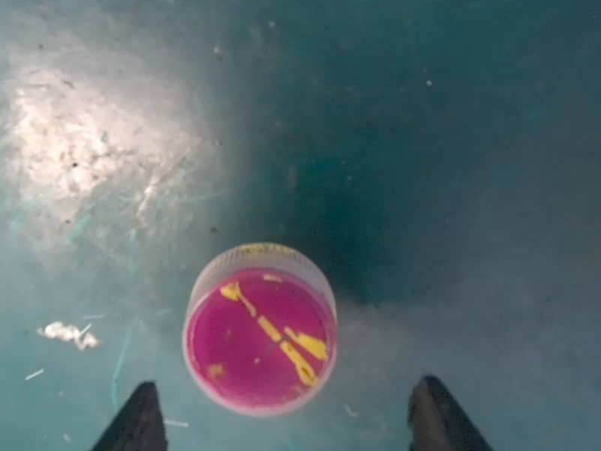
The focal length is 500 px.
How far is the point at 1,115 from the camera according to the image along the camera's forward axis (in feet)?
0.34

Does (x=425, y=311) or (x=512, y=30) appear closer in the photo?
(x=512, y=30)

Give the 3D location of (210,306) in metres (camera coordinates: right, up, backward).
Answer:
(-0.016, -0.013, -0.094)

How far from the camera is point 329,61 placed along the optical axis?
10.1cm

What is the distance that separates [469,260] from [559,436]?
0.168 feet

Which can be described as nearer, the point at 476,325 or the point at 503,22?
the point at 503,22

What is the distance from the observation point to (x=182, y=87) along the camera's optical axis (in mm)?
102

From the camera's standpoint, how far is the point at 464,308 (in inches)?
4.88

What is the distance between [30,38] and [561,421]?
14.8 centimetres

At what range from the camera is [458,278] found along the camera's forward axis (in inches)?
4.76

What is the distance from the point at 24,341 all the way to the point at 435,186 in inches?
4.03

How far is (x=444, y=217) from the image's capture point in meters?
0.12

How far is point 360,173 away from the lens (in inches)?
4.35

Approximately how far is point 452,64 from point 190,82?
0.180ft

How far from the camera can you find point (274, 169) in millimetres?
110

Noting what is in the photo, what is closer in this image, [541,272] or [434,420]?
[434,420]

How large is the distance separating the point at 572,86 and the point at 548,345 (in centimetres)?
5.7

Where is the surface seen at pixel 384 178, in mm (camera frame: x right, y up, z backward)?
(18, 10, -111)

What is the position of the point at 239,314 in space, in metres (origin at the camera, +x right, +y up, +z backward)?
(-0.011, -0.014, -0.094)

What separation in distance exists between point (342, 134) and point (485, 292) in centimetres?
4.8

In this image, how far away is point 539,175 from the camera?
112 mm
